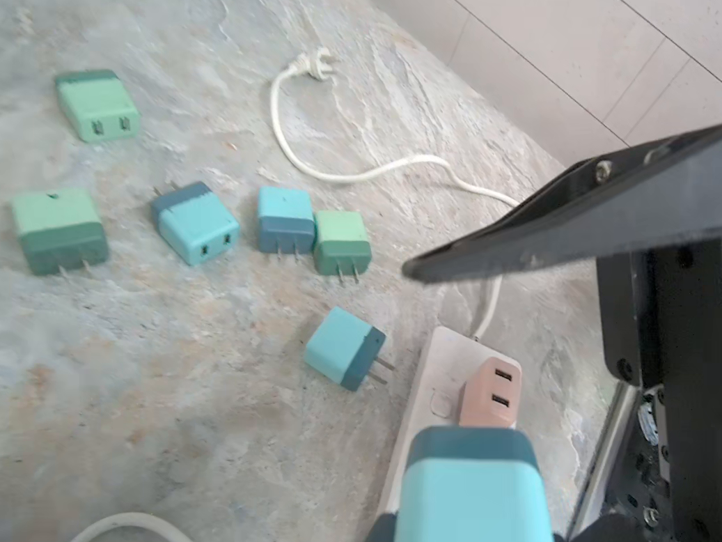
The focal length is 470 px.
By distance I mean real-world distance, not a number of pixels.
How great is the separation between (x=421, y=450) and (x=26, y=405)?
29.1 cm

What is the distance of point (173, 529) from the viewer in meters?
0.27

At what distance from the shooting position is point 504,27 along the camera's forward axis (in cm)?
62.4

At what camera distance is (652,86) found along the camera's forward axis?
530 mm

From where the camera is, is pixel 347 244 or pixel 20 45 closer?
pixel 347 244

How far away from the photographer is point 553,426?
36.9 centimetres

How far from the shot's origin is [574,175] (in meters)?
0.12

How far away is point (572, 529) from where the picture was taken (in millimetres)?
328

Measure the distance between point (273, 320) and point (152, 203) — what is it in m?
0.11

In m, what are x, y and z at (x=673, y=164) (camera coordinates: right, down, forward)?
(0.064, -0.021, 0.085)

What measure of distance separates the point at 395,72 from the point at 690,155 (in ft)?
1.78

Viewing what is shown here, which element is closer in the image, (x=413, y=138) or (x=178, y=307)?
(x=178, y=307)

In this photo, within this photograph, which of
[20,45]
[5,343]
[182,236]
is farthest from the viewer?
[20,45]

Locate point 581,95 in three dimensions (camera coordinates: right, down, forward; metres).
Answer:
(0.301, -0.225, 0.594)

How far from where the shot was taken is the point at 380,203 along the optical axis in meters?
0.46

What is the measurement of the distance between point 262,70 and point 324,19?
5.63 inches

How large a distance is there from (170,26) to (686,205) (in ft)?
1.77

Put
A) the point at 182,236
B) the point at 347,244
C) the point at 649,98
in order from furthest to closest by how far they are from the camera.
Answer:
the point at 649,98 → the point at 347,244 → the point at 182,236

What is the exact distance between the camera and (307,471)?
12.23 inches

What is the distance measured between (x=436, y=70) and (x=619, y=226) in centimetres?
58.6

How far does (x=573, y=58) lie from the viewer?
0.58 m

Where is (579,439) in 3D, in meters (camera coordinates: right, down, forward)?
(0.186, 0.135, 0.368)

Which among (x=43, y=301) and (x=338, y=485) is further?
(x=43, y=301)
